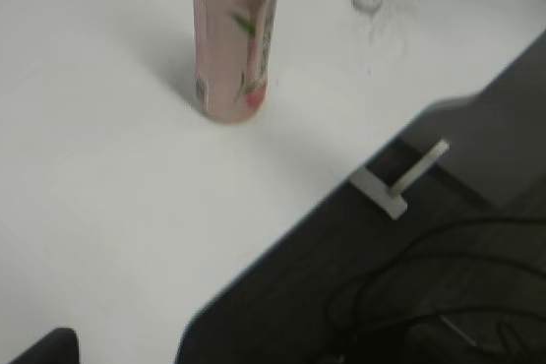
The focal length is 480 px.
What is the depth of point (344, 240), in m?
1.139
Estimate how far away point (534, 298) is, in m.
1.104
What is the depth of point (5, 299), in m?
0.334
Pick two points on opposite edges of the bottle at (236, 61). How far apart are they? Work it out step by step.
True span ≈ 5.2 cm
Opposite edges: (197, 61), (268, 61)
Span in the image = 268 - 197 = 71 px
